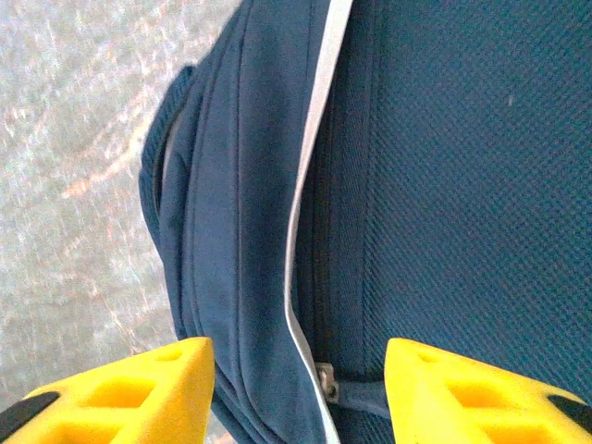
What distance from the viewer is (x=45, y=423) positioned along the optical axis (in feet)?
0.183

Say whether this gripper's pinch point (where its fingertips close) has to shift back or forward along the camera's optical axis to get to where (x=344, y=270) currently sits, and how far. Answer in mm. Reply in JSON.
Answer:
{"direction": "forward", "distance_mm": 74}

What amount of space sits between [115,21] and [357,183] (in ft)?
1.065

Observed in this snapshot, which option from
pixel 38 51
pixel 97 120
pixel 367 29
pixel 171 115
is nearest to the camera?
pixel 367 29

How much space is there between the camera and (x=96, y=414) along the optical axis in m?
0.058

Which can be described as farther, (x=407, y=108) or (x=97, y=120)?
(x=97, y=120)

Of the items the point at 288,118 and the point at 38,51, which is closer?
the point at 288,118

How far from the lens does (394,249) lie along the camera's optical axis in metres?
0.157

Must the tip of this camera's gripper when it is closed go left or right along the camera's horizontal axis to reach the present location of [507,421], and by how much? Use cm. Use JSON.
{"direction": "right", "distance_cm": 3.3}

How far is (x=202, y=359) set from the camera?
8.3 centimetres

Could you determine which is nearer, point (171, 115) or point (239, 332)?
point (239, 332)

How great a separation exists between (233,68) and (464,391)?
6.31 inches

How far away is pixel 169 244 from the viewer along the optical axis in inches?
8.12

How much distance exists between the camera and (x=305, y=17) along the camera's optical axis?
0.157 meters

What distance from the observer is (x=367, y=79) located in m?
0.156

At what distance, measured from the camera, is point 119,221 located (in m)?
0.322

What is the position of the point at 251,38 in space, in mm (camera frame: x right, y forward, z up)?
(-23, 168, 84)

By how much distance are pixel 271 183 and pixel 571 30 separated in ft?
0.420

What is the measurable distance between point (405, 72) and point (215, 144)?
3.70 inches

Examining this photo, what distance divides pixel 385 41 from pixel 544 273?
0.372ft

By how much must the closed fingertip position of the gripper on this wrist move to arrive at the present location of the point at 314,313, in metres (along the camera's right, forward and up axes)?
(0.007, 0.080, -0.010)

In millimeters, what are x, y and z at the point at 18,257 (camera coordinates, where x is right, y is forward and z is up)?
(-290, 368, -40)

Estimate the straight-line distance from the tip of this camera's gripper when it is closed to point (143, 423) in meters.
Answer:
0.045

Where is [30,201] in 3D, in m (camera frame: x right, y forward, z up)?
(-0.276, 0.368, 0.018)

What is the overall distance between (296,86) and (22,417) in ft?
0.481

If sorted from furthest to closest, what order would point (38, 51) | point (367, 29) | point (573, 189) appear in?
point (38, 51) → point (367, 29) → point (573, 189)

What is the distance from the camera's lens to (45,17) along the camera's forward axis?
0.382 metres
